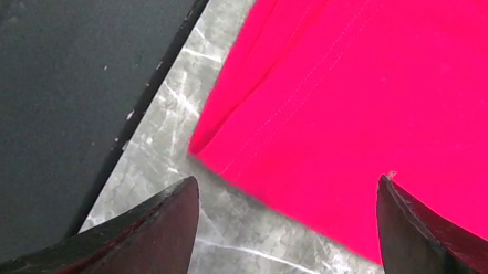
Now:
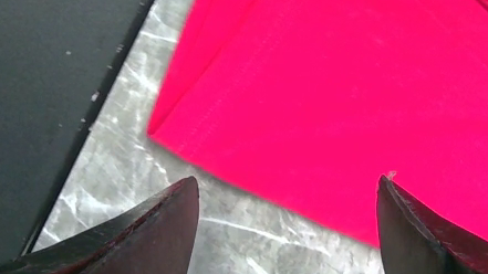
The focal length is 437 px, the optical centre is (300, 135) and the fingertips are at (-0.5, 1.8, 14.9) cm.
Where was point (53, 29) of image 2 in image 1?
[91, 42]
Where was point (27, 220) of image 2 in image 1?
[53, 239]
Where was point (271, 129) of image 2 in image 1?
[316, 157]
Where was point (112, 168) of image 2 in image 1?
[143, 190]
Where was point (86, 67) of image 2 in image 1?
[123, 84]
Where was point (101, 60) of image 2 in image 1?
[139, 77]
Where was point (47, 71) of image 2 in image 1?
[82, 86]
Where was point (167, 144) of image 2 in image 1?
[212, 165]
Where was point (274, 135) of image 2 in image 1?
[319, 163]
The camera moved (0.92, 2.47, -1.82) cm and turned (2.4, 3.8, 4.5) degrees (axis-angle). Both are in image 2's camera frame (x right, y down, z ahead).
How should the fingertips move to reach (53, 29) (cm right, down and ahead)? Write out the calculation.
Match in image 1: (91, 42)
Lens distortion: small
Corrected for the turn = (91, 42) rotated by (-2.4, -3.8, -4.5) degrees = (50, 76)
Disparity in y = 76 - 29 = 47 px
Pixels from centre = 76 - 135 = -59 px
Depth = (focal length · move down - pixels from centre · move ahead) / disparity = (437 · 2.47 - (-59) · (-1.82)) / 47 = (1079.39 - 107.38) / 47 = 972.01 / 47 = 20.7 cm
Right of the camera = (x - centre x) · depth / focal length = (53 - 300) · 20.7 / 437 = -11.7 cm
Down from the camera = (y - centre y) · depth / focal length = (29 - 135) · 20.7 / 437 = -5.0 cm
Offset = (right, down, depth) - fingertips = (-11.7, -5.0, 20.7) - (-0.5, 1.8, 14.9) = (-11.2, -6.8, 5.8) cm
If I closed now, would that point be between the fingertips? no
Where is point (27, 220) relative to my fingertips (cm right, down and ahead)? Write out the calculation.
Match in image 1: (53, 239)
Lens distortion: small
Corrected for the turn = (53, 239) rotated by (-2.4, -3.8, -4.5) degrees = (20, 285)
Disparity in y = 285 - 220 = 65 px
Pixels from centre = 285 - 135 = 150 px
Depth = (focal length · move down - pixels from centre · move ahead) / disparity = (437 · 2.47 - 150 · (-1.82)) / 65 = (1079.39 - (-273)) / 65 = 1352.39 / 65 = 20.8 cm
Right of the camera ≈ -13.2 cm
Down from the camera ≈ 4.1 cm
Offset = (right, down, depth) - fingertips = (-13.2, 4.1, 20.8) - (-0.5, 1.8, 14.9) = (-12.7, 2.3, 5.9) cm
If I closed now, would that point be between the fingertips? no
